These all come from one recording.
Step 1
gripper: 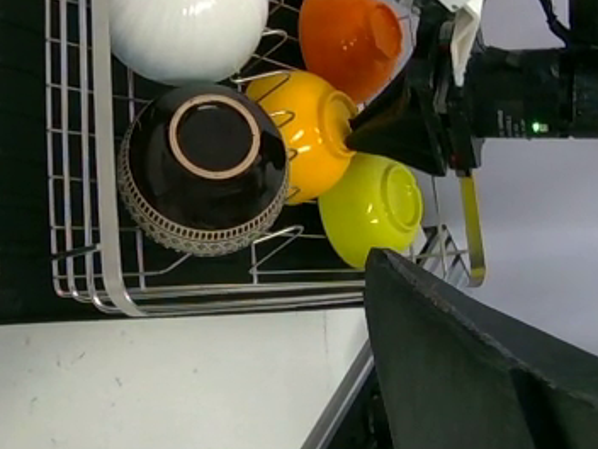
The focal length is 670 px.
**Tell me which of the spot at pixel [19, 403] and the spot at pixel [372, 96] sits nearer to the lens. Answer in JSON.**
{"estimate": "spot at pixel [19, 403]"}

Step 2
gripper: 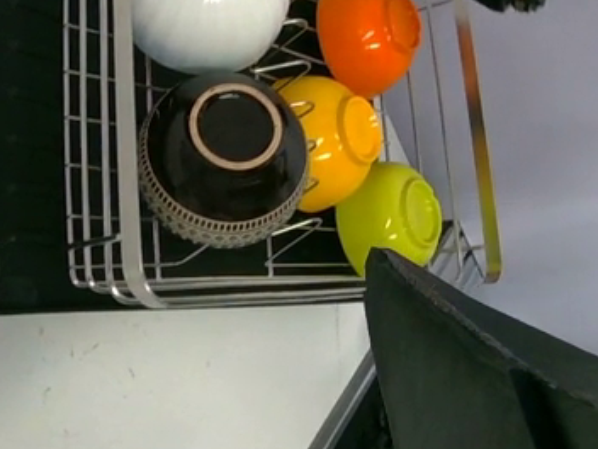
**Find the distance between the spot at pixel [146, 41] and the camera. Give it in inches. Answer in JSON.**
{"estimate_in": 15.7}

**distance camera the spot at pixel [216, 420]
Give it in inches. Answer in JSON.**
{"estimate_in": 20.7}

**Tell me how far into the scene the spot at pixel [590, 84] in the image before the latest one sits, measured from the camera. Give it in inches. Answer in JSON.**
{"estimate_in": 16.0}

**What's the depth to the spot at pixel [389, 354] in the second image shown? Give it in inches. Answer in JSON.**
{"estimate_in": 5.3}

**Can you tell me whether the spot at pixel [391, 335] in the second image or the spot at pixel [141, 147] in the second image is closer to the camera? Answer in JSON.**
{"estimate": "spot at pixel [391, 335] in the second image"}

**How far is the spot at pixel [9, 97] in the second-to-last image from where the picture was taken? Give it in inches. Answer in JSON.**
{"estimate_in": 15.3}

